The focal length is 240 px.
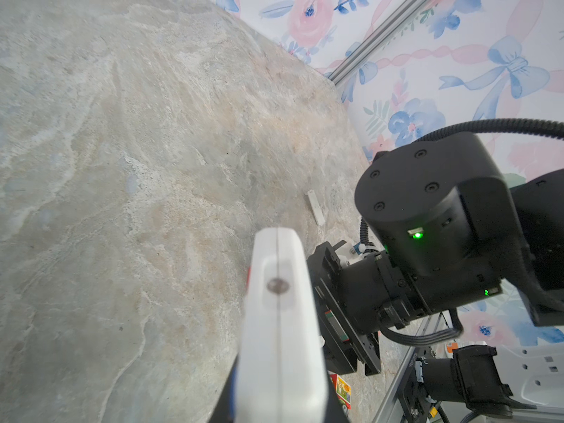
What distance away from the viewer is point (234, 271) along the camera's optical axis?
265 mm

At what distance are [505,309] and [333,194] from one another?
21.26 inches

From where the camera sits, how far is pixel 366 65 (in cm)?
78.1

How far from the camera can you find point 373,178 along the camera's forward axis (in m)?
0.157

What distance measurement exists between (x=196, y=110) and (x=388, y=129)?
2.090 ft

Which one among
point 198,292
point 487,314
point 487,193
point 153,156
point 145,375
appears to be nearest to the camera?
point 487,193

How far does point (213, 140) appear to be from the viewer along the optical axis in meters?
0.317

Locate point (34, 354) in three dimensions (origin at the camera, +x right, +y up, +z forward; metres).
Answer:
(-0.155, -0.083, 0.141)

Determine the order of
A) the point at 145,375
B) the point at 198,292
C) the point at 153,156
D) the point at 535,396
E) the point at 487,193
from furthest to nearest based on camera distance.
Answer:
the point at 535,396 → the point at 153,156 → the point at 198,292 → the point at 145,375 → the point at 487,193

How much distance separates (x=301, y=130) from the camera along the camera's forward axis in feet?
1.670

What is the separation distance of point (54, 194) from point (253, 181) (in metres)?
0.216

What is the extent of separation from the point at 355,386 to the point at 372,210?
298 millimetres

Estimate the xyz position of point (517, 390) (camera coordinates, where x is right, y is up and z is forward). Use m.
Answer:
(0.331, -0.235, 0.336)

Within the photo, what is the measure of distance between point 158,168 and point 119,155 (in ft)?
0.117

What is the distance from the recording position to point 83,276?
17.2cm

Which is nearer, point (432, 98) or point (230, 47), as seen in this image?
point (230, 47)

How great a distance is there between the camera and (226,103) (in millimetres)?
366

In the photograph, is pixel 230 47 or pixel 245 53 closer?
pixel 230 47

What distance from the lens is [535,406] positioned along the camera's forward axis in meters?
0.346

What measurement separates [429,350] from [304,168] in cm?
46.1

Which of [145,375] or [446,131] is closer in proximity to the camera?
[446,131]

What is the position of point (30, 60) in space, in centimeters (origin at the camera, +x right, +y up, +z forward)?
(-21.8, 12.3, 20.2)

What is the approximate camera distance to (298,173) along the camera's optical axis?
1.428ft
